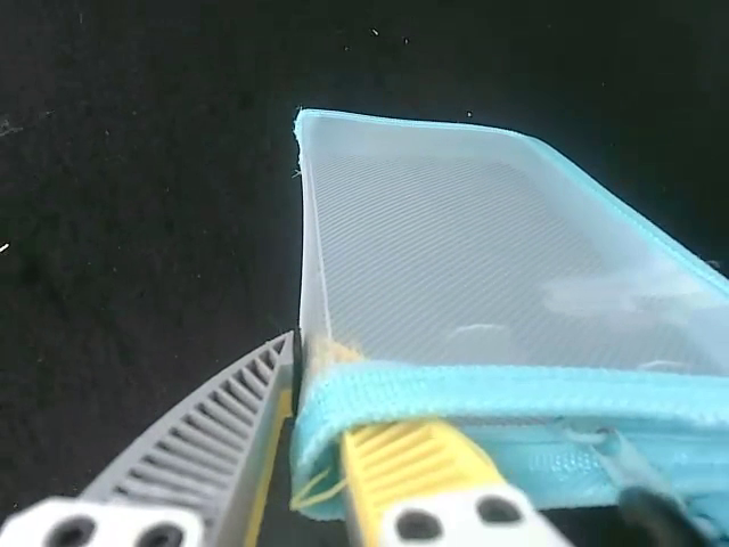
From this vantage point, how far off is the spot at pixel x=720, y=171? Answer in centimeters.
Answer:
The camera is 29.4 centimeters from the spot at pixel x=720, y=171.
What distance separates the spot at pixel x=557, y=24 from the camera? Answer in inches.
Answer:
Maybe 12.8 inches.
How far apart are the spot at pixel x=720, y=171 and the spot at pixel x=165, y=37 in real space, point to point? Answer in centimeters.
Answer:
Estimated: 37.5 centimeters.
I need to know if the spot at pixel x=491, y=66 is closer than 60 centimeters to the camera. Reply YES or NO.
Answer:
YES
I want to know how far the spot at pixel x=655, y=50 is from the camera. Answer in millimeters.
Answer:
The depth is 311 millimeters.
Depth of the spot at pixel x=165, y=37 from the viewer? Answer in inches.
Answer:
I'd estimate 14.8 inches.
